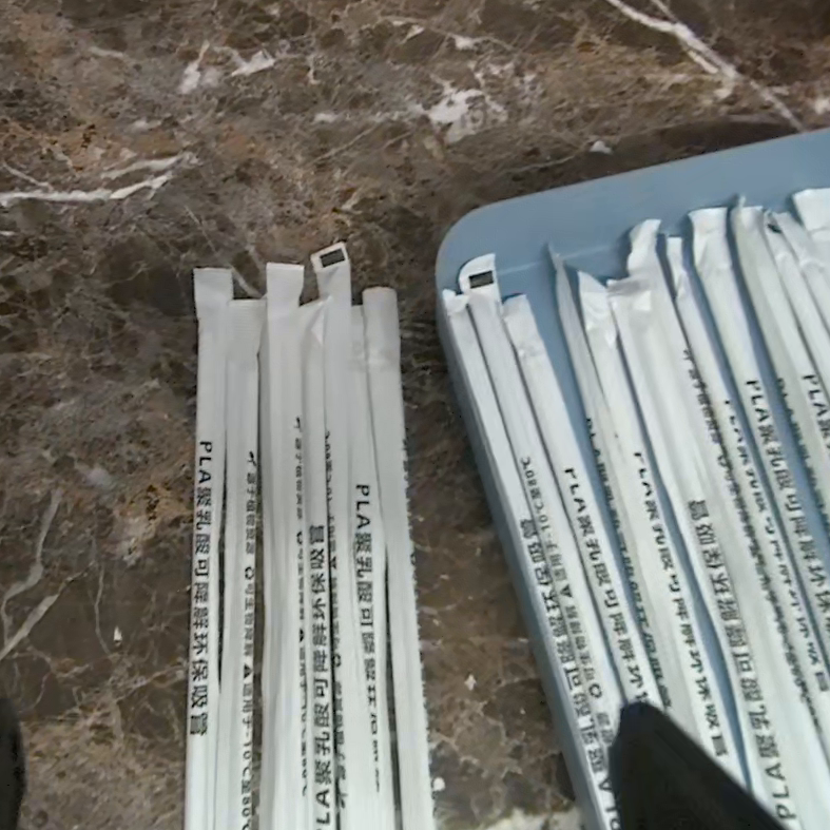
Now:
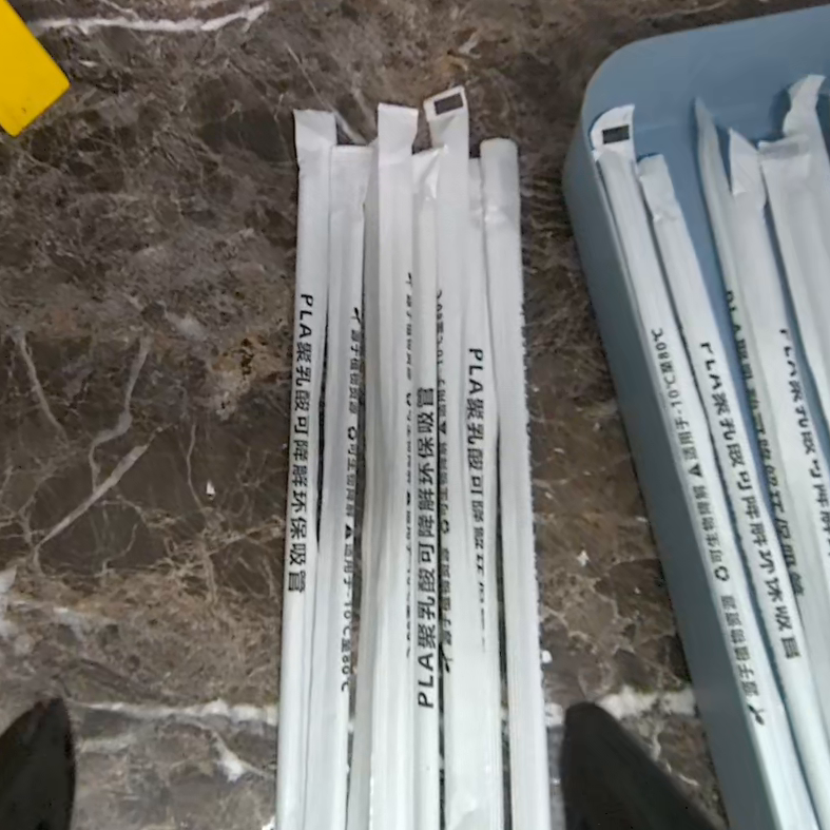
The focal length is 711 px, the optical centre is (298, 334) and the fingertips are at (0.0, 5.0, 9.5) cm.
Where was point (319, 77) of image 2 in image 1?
[217, 237]
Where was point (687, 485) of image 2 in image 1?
[559, 606]
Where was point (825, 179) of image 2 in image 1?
[666, 312]
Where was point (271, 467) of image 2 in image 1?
[175, 610]
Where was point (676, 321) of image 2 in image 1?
[543, 449]
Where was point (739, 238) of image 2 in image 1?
[595, 369]
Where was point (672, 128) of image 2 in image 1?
[531, 270]
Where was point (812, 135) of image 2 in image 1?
[653, 272]
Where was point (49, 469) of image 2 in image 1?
out of view
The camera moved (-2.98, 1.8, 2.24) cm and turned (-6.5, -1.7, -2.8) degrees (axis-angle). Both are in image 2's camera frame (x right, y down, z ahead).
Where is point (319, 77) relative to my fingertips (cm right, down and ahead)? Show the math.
Same point in image 1: (217, 237)
Lens distortion: small
Without the rotation = (217, 237) rotated by (6.5, 1.7, 2.8) degrees = (244, 150)
Disparity in x = 244 − 319 = -75 px
Pixels from centre = 244 − 298 = -54 px
Depth = (focal length × move right − pixels from centre × move ahead) ÷ disparity = (711 × (-2.98) − (-54) × 2.24) ÷ (-75) = (-2118.78 − (-120.96)) ÷ (-75) = -1997.82 ÷ (-75) = 26.6 cm
Right of the camera ≈ 0.8 cm
Down from the camera ≈ -9.0 cm
Offset = (right, down, depth) − fingertips = (0.8, -9.0, 26.6) − (0.0, 5.0, 9.5) = (0.8, -14.0, 17.1) cm
Would the fingertips close on that exact spot? no
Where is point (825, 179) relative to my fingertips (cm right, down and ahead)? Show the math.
Same point in image 1: (666, 312)
Lens distortion: small
Without the rotation = (666, 312) rotated by (6.5, 1.7, 2.8) degrees = (699, 249)
Disparity in x = 699 − 825 = -126 px
Pixels from centre = 699 − 298 = 401 px
Depth = (focal length × move right − pixels from centre × move ahead) ÷ disparity = (711 × (-2.98) − 401 × 2.24) ÷ (-126) = (-2118.78 − 898.24) ÷ (-126) = -3017.02 ÷ (-126) = 23.9 cm
Right of the camera ≈ 17.8 cm
Down from the camera ≈ -4.9 cm
Offset = (right, down, depth) − fingertips = (17.8, -4.9, 23.9) − (0.0, 5.0, 9.5) = (17.8, -9.9, 14.4) cm
Would the fingertips close on that exact spot? no
